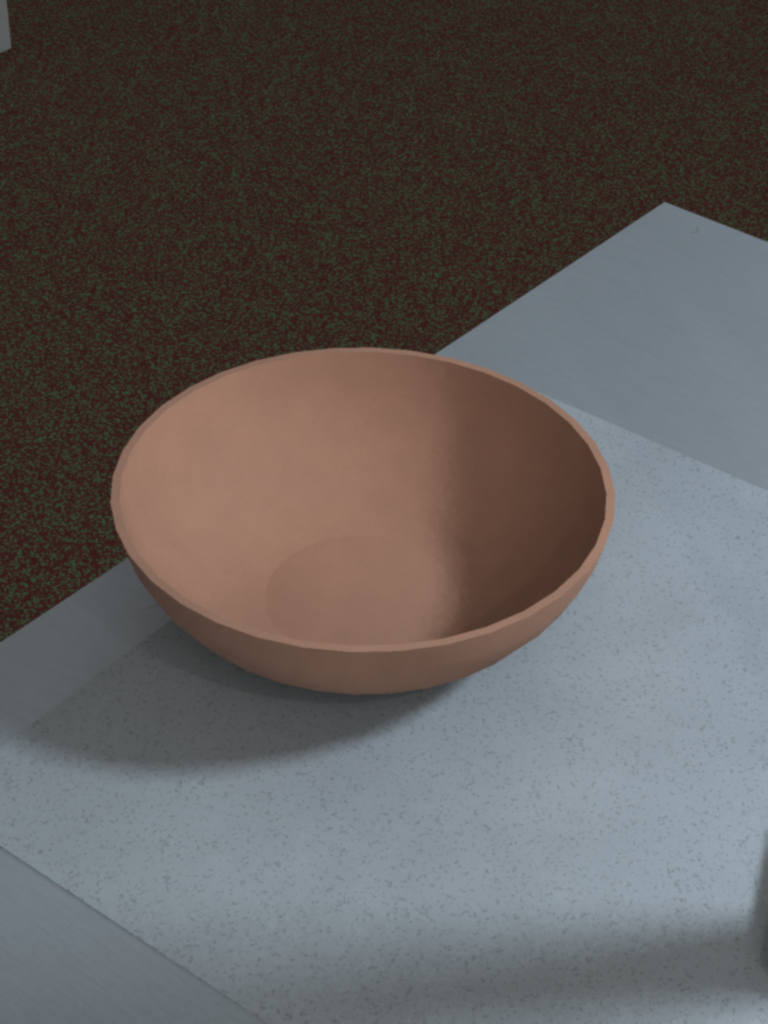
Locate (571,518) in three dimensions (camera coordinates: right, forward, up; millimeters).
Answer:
(67, 714, -2)

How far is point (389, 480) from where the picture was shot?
0.761 m

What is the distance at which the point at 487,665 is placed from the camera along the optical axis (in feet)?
2.154

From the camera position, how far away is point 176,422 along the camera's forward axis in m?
0.729

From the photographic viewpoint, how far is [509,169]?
2.304m

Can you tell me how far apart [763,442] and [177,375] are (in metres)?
1.205

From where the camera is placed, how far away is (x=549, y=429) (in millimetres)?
731

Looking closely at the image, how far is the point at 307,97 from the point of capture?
96.06 inches

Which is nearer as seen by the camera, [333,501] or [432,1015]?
[432,1015]

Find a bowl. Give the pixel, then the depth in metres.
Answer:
(362, 516), 0.755 metres

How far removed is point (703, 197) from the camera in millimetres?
2260

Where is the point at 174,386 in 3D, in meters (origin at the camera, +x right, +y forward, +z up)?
(-0.203, 1.941, 0.121)

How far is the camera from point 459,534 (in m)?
0.746

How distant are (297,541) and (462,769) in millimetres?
127

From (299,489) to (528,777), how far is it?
0.159 metres

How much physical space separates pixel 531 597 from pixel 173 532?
0.426 ft

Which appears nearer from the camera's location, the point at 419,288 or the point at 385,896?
the point at 385,896

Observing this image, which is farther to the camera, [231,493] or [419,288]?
[419,288]
